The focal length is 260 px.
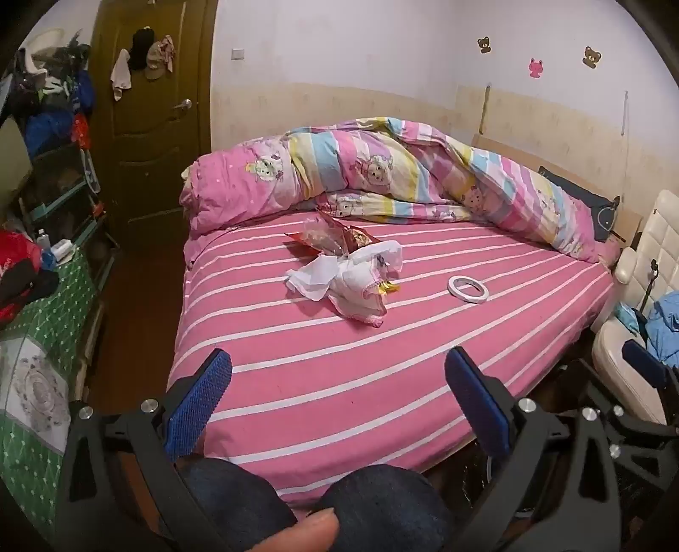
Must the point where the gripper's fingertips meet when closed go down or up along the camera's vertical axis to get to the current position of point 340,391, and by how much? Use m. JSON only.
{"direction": "down", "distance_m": 0.128}

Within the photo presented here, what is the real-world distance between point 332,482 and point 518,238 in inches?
41.54

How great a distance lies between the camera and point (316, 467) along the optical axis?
0.899 ft

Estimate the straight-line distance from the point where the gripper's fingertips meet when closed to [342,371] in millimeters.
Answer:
261

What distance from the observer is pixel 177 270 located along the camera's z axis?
1382mm

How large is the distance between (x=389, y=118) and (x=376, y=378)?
824mm

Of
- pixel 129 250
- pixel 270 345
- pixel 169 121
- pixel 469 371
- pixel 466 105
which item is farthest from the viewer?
pixel 466 105

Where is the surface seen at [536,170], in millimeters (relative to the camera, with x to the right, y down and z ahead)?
(1453, -779, 1374)

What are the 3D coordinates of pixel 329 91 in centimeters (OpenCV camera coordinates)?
(-5.3, -131.2, 151.7)

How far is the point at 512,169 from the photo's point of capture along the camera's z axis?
88.3 cm

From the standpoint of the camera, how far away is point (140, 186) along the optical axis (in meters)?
1.326

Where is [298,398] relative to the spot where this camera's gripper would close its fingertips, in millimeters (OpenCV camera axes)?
(-53, 132, 200)

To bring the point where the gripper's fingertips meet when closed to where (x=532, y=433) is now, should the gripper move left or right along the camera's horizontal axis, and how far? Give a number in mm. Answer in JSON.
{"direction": "right", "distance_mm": 59}

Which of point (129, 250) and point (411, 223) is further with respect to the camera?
point (129, 250)

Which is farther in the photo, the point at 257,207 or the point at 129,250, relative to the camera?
the point at 129,250

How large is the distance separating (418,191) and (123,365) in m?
1.387

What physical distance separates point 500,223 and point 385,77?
5.031 feet

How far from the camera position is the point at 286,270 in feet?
1.821

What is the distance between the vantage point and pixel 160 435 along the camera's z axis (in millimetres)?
56

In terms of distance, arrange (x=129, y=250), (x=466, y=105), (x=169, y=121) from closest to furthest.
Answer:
(x=169, y=121)
(x=129, y=250)
(x=466, y=105)

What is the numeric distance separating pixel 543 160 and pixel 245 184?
1932mm

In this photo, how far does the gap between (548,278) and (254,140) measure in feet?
3.729

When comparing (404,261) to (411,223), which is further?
(411,223)

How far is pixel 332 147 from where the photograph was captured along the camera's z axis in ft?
2.319

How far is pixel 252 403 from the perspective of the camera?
0.313m

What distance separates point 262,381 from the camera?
0.339 m

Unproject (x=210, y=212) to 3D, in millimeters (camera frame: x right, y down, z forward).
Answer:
(-371, -186, 682)
